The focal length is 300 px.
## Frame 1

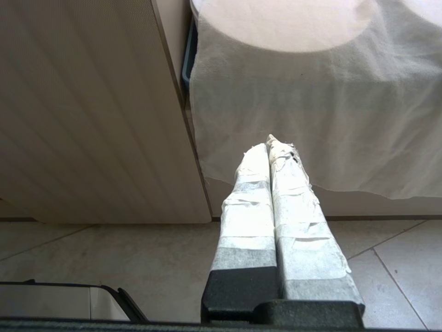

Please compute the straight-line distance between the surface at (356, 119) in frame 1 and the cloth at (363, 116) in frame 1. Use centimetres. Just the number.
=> 0.9
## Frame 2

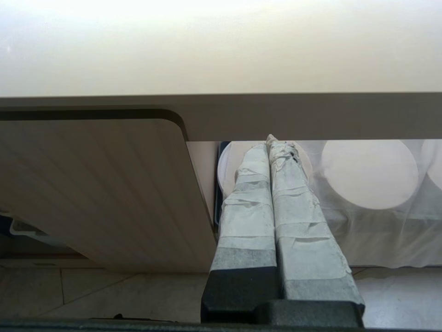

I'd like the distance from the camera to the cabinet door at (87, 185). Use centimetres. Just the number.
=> 51.3
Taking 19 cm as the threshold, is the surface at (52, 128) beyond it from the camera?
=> yes
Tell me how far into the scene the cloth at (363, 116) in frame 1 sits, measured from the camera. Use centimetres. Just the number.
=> 36.8
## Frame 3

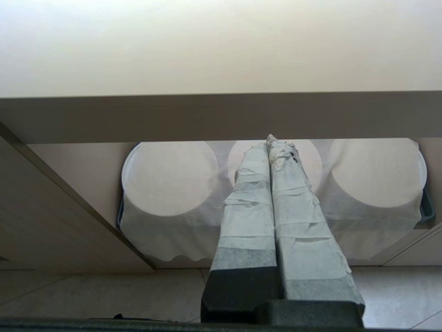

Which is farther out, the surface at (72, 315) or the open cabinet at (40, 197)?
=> surface at (72, 315)
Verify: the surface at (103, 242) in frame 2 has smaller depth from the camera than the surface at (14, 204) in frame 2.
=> no
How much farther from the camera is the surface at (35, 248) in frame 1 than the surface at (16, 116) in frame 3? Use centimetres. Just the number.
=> 36.5
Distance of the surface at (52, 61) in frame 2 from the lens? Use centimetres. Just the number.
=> 36.7
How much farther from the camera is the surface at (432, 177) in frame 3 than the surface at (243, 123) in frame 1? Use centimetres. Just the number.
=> 30.4
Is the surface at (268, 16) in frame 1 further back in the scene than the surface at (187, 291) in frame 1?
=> no
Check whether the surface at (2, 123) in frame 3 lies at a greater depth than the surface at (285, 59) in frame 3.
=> yes
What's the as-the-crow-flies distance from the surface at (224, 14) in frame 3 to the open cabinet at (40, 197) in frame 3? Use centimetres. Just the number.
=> 45.1
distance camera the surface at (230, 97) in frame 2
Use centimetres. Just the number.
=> 32.4
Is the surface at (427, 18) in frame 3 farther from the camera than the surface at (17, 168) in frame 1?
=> no
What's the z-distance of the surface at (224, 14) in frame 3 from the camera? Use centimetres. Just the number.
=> 39.8
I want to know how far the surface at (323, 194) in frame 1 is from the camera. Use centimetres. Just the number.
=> 56.6
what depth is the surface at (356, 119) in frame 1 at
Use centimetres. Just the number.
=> 37.5
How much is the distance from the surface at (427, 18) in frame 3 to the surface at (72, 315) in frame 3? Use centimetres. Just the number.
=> 126.1
